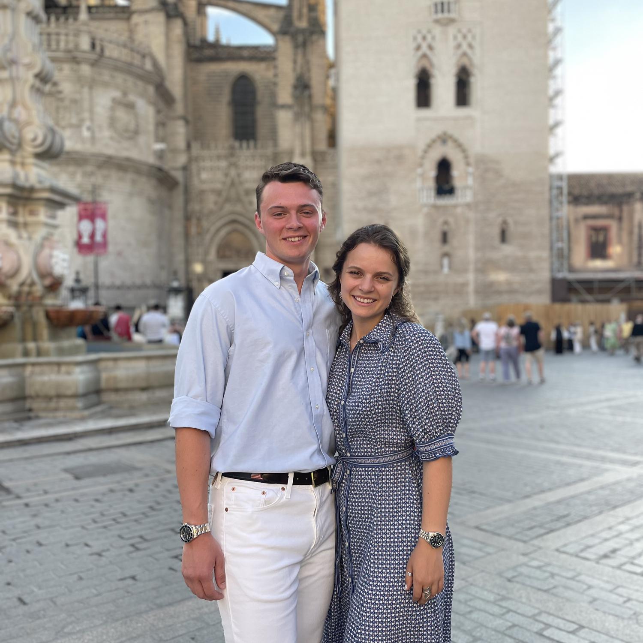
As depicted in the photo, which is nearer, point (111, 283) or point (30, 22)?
point (30, 22)

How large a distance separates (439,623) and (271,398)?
88cm

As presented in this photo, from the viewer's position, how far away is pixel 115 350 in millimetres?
13172

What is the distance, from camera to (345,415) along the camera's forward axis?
214cm

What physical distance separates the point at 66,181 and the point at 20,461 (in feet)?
83.0

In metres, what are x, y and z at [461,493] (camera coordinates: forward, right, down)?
(5.97, 1.25, 1.53)

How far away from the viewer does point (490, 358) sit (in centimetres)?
1662

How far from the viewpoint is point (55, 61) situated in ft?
95.8

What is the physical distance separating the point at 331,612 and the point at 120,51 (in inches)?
1281

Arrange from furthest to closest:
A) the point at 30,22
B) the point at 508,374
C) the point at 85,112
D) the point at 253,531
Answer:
the point at 85,112 > the point at 508,374 > the point at 30,22 > the point at 253,531

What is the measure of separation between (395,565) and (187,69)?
130 ft

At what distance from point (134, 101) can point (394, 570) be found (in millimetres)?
32651

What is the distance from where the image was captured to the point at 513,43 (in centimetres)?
3419

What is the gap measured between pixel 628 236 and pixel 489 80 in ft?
53.2

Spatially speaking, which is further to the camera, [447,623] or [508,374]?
[508,374]

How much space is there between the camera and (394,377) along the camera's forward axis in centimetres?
208

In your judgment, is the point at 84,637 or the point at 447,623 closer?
the point at 447,623

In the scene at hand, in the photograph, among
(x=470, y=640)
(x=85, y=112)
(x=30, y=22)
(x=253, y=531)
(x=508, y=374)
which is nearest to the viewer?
(x=253, y=531)

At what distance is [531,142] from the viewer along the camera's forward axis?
34.3 m

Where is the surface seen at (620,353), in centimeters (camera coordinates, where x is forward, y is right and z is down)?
(2856, 1277, 135)

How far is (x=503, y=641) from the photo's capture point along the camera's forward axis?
128 inches

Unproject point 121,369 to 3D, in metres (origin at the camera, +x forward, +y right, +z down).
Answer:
(9.85, -2.94, 0.70)

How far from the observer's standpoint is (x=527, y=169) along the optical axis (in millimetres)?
34438
